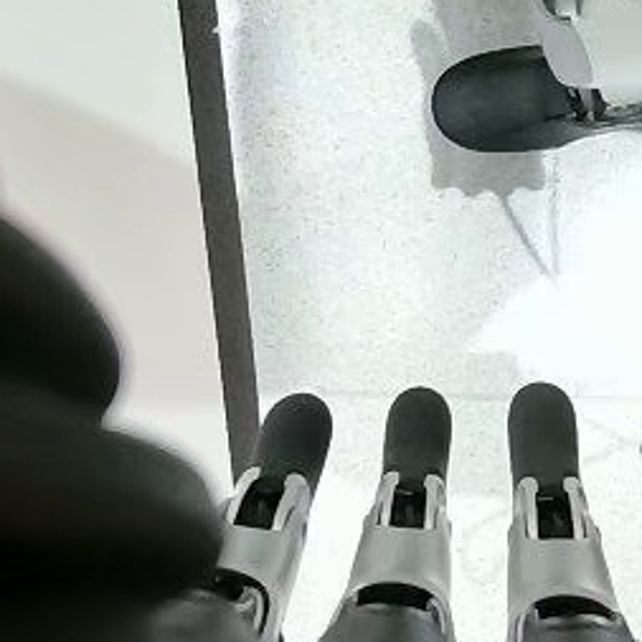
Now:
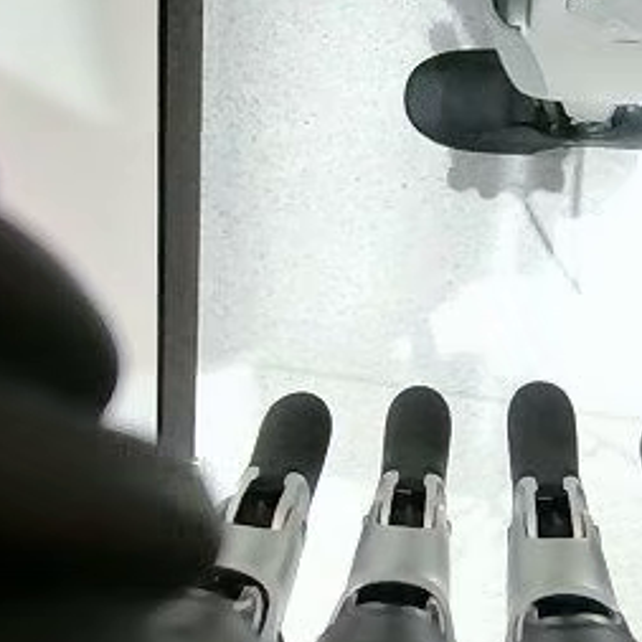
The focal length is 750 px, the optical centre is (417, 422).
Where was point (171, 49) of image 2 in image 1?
[197, 94]
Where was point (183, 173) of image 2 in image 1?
[223, 214]
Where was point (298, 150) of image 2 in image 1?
[331, 176]
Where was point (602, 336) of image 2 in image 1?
out of view
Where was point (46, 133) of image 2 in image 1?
[99, 193]
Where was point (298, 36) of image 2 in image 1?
[318, 64]
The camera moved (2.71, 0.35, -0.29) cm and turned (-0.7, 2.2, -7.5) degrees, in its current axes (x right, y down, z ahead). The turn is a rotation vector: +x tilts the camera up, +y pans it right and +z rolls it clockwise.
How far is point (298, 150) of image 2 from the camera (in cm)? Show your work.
In image 1: (331, 176)
Lens distortion: small
Without the rotation = (331, 176) rotated by (0.7, -2.2, 7.5) degrees = (335, 154)
Parallax in x = 335 - 298 = 37 px
Pixels from centre = 335 - 417 = -82 px
Depth = (focal length · move right - pixels from centre · move ahead) / parallax = (750 · 2.71 - (-82) · (-0.29)) / 37 = (2032.5 - 23.78) / 37 = 2008.72 / 37 = 54.3 cm
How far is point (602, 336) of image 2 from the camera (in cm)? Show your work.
In image 1: out of view, so can't triangulate
Depth by eye ≈ 51.6 cm
